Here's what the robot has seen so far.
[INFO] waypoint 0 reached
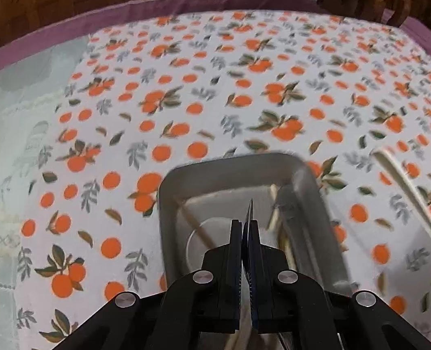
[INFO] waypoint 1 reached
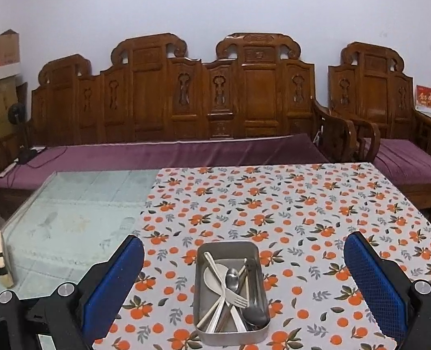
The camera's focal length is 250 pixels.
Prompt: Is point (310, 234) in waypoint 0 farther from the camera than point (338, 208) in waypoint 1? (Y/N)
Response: N

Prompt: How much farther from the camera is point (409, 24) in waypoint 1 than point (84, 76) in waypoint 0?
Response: 0.785 meters

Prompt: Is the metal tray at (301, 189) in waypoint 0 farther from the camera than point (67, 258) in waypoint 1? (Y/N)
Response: N

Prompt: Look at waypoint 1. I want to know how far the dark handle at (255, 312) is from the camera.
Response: 0.371 meters

